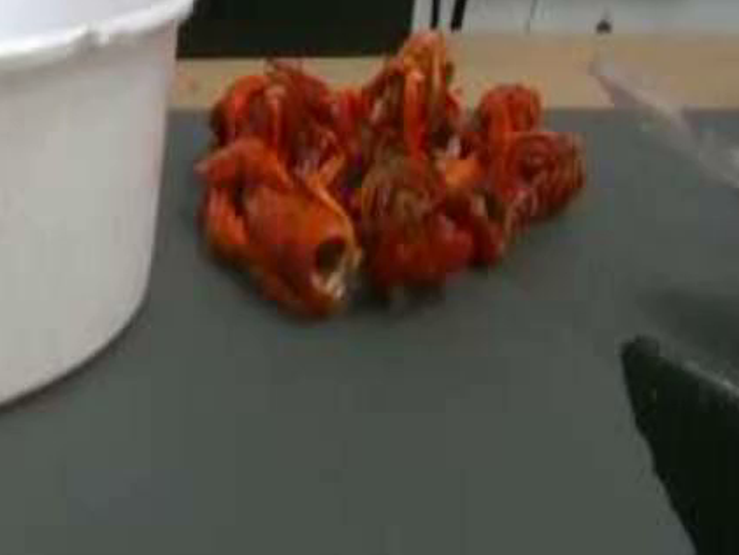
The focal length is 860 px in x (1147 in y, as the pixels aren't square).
Measured from the camera, pixel (250, 28) is 70 centimeters away.
Measured from the camera, pixel (197, 127) is 52 centimeters away.
Measured from the camera, pixel (566, 88) is 65 centimeters away.
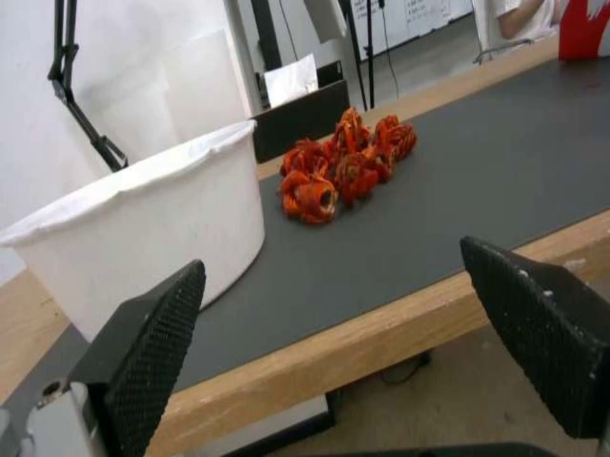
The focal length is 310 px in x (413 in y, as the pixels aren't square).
Measured from the camera, pixel (196, 96) is 72 centimeters away.
Measured from the camera, pixel (35, 185) is 68 centimeters away.
Measured from the camera, pixel (406, 260) is 22 centimeters away.
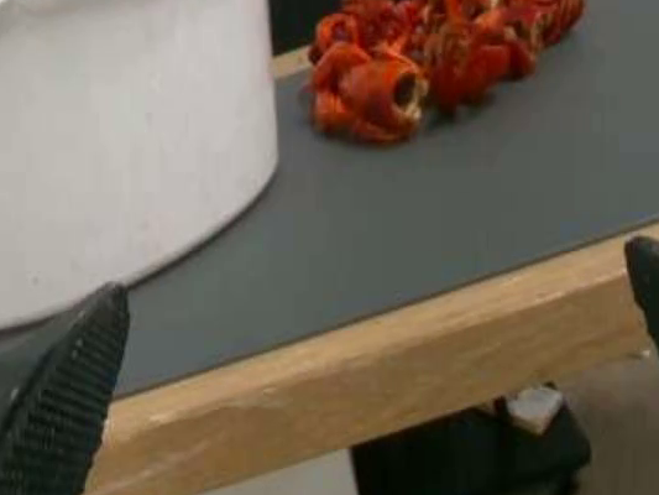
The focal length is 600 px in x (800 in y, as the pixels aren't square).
Measured from the camera, pixel (419, 266) is 19 centimeters away.
Measured from the camera, pixel (74, 385) is 10 centimeters away.
Measured from the camera, pixel (364, 20) is 40 centimeters away.
